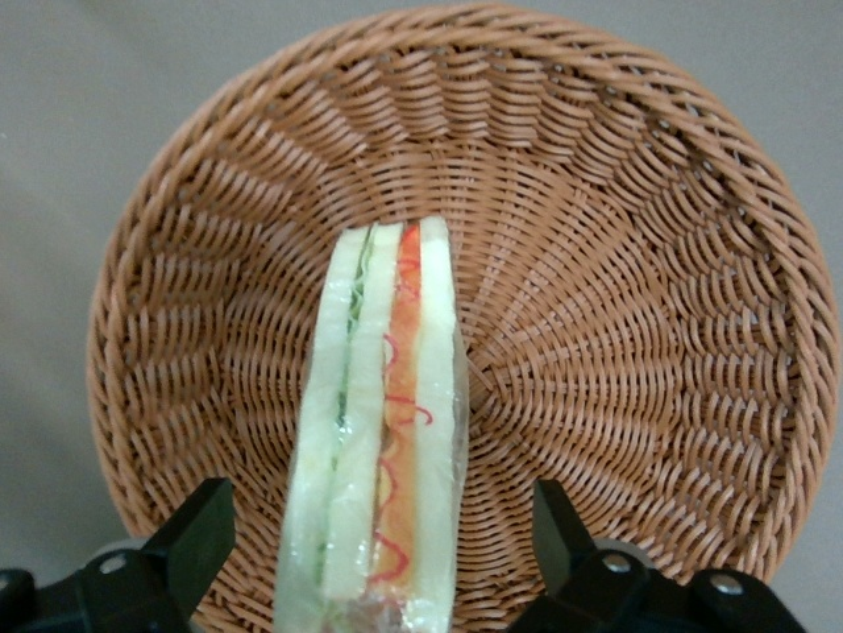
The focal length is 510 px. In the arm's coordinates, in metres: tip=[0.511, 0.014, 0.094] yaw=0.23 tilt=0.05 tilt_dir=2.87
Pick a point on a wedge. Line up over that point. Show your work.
Wedge: pixel (382, 435)
Where the gripper would land: (387, 487)
Gap right in the picture ≈ -0.001 m
Gap up in the picture ≈ 0.019 m
Picture right, in the arm's axes = (cos(yaw), sin(yaw)) = (cos(0.23), sin(0.23)) = (0.974, 0.228)
Picture up, in the arm's axes = (-sin(yaw), cos(yaw)) = (-0.228, 0.974)
Move = gap right × picture right + gap up × picture up = -0.001 × (0.974, 0.228) + 0.019 × (-0.228, 0.974) = (-0.005, 0.018) m
New position = tip + move = (0.511, 0.014) + (-0.005, 0.018) = (0.506, 0.032) m
Length of the move = √((-0.005)² + 0.018²) = 0.019 m
Already lined up (within 0.02 m)? 0.019 < 0.02, so yes
